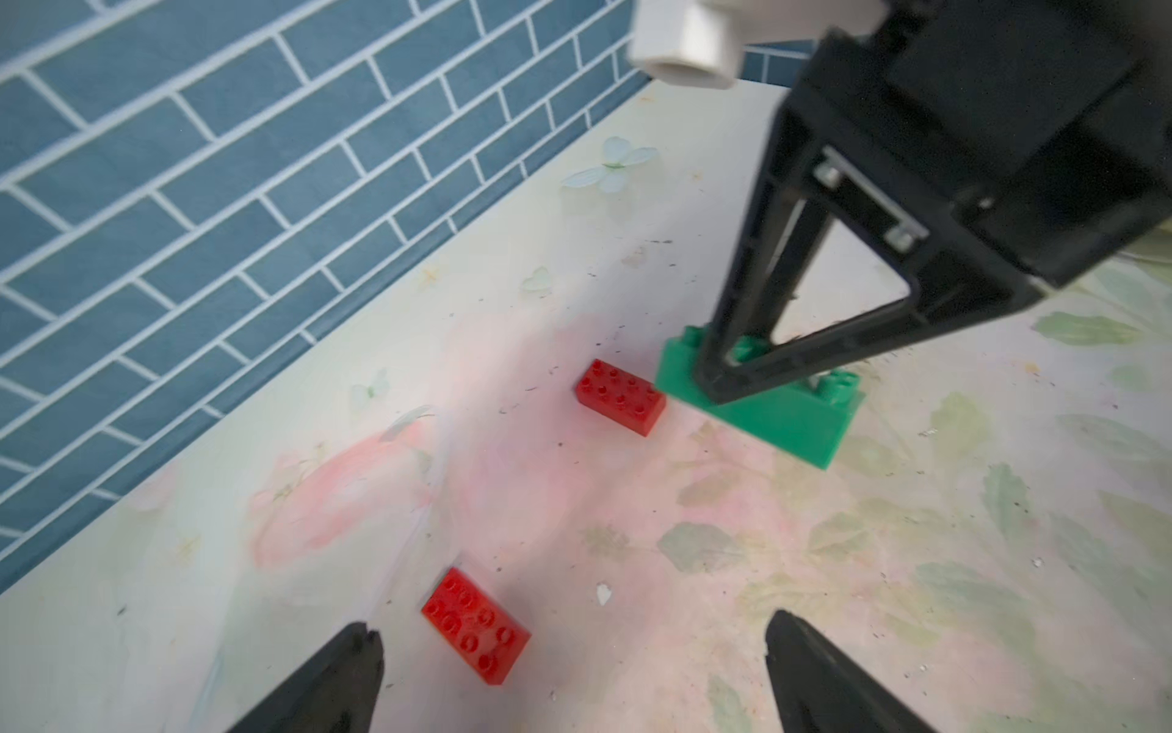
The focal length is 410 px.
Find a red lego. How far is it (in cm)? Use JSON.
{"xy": [482, 632], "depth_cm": 24.6}
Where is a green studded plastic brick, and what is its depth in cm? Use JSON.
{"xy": [799, 416], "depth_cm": 14.3}
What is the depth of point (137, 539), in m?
0.368
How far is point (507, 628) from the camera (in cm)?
24.1
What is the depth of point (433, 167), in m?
0.459
